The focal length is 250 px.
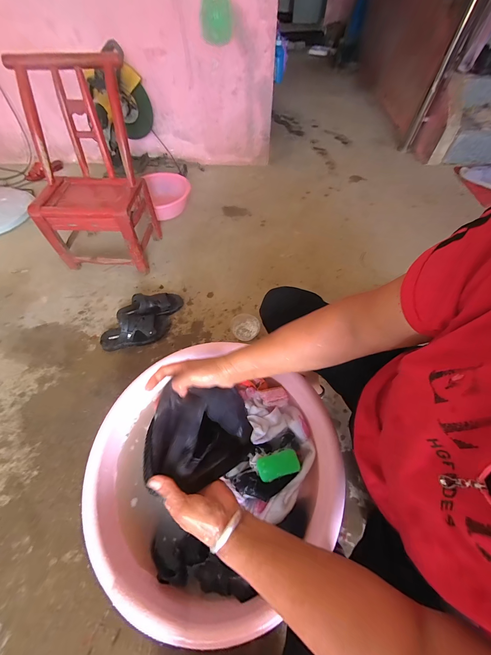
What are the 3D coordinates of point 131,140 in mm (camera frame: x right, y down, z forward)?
(-687, -1126, 1506)

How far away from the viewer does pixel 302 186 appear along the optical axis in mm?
1557

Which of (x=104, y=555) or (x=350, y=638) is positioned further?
(x=104, y=555)

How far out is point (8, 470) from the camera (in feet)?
2.483

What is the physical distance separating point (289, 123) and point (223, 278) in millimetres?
1696

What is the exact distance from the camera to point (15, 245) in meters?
1.262

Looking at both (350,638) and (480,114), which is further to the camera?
(480,114)

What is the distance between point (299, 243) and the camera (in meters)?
1.281

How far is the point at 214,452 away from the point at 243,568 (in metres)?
0.146

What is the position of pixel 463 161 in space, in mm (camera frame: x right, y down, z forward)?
(1417, -1074, 1624)

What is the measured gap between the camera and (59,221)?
3.159ft

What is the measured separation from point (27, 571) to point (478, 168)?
9.129ft

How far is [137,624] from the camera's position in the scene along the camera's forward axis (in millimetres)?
430

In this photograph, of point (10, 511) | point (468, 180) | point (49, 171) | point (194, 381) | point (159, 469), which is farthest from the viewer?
point (468, 180)

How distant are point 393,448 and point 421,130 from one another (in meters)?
2.309

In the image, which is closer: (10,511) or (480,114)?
(10,511)

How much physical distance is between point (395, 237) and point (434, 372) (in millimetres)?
1332

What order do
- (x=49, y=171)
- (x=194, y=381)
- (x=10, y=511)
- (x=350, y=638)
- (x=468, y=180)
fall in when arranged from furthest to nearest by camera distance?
(x=468, y=180) → (x=49, y=171) → (x=10, y=511) → (x=194, y=381) → (x=350, y=638)

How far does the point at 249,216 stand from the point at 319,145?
1011 millimetres

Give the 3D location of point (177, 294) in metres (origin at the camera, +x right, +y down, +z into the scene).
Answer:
(-0.294, -0.145, 1.084)

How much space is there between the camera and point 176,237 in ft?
4.346

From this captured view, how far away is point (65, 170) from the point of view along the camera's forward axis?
1637 millimetres

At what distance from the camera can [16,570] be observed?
64.6cm
